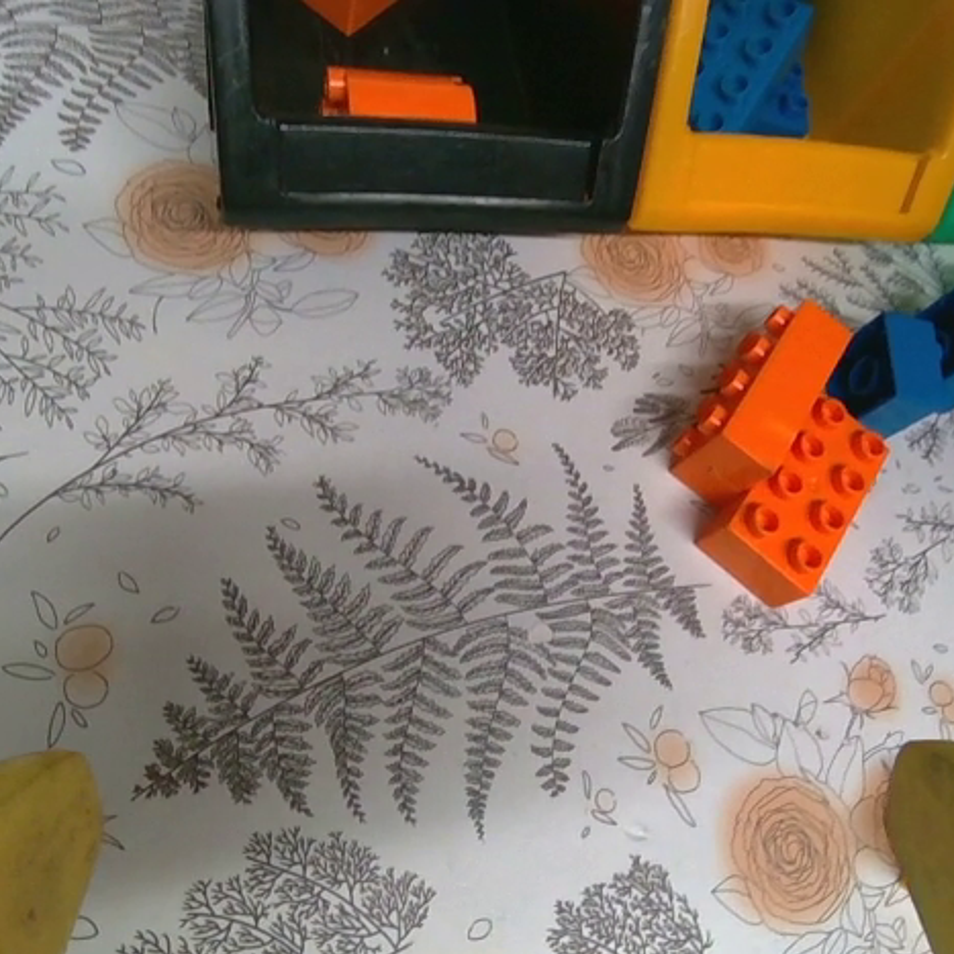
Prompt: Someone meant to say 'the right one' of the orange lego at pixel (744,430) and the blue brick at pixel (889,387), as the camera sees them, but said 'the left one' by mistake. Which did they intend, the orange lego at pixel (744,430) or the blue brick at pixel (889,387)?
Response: the blue brick

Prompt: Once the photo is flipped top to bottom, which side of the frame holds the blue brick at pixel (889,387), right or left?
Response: right

